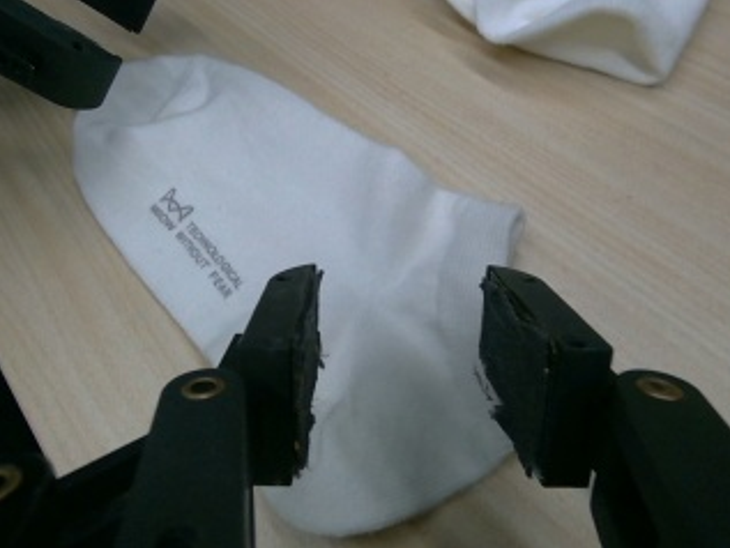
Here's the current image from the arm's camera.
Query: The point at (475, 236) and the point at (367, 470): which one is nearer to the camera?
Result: point at (367, 470)
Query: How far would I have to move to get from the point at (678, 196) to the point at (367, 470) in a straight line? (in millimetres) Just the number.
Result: 115
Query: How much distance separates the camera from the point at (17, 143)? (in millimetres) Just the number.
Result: 184
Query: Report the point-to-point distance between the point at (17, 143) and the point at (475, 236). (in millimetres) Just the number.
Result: 171
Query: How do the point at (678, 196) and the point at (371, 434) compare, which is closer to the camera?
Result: point at (371, 434)
